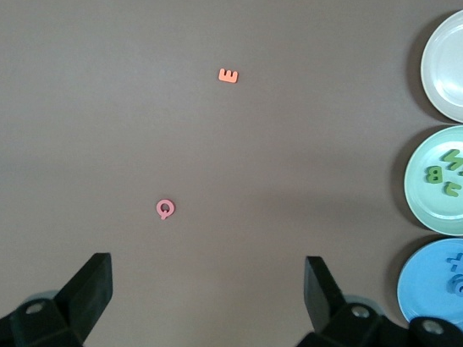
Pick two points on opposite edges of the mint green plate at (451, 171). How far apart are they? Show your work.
Physical span ≈ 19.4 cm
Edges: (451, 127), (451, 234)
Span in pixels = 234 - 127 = 107 px
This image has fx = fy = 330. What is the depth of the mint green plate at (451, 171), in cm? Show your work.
Depth = focal length · physical span / span in pixels = 330 · 19.4 / 107 = 59.8 cm
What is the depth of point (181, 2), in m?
0.58
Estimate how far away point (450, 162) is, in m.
0.59
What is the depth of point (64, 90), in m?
0.60
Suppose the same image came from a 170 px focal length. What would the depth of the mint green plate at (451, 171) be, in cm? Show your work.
Depth = focal length · physical span / span in pixels = 170 · 19.4 / 107 = 30.8 cm
